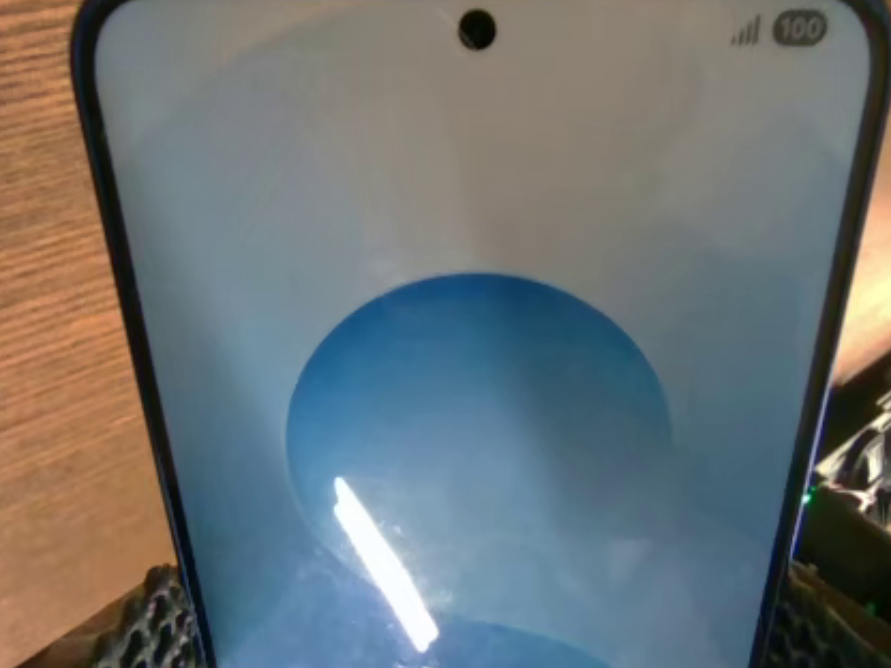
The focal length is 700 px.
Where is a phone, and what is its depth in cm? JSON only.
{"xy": [482, 189], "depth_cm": 7.0}
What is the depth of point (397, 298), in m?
0.074
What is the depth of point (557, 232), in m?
0.071
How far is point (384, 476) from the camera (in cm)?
8.2
